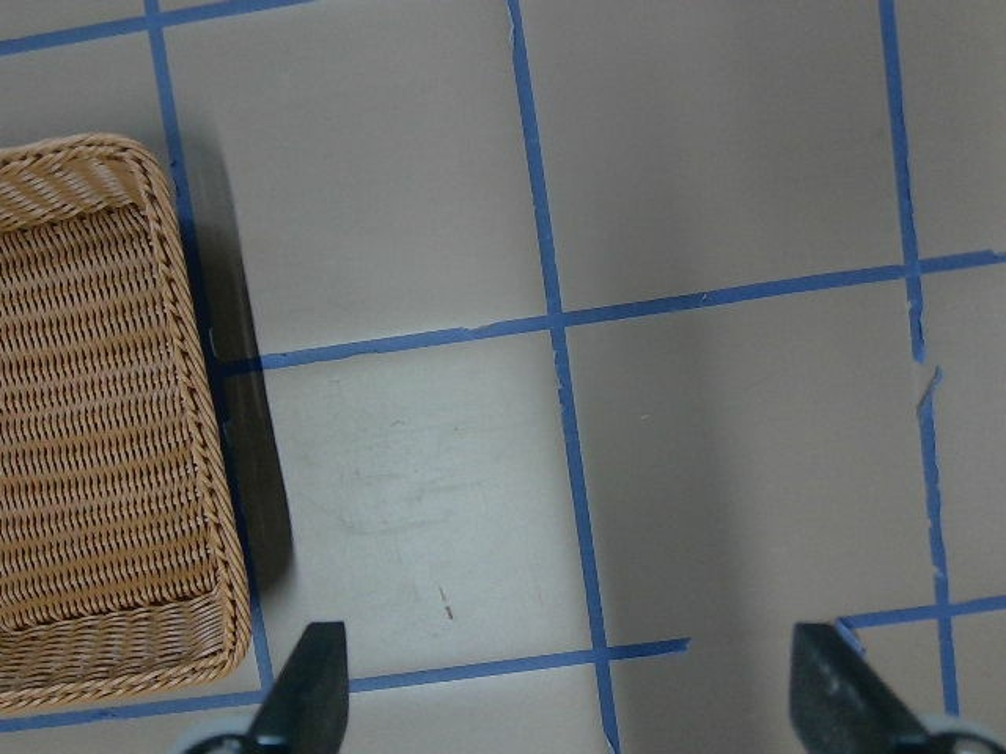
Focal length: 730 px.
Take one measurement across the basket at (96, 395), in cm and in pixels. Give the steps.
Actual size ≈ 33.9 cm
Edges: (125, 139), (125, 696)
Size in pixels = 696 - 139 = 557 px
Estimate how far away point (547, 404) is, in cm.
50.1
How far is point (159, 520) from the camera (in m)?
0.501
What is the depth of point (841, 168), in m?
0.482
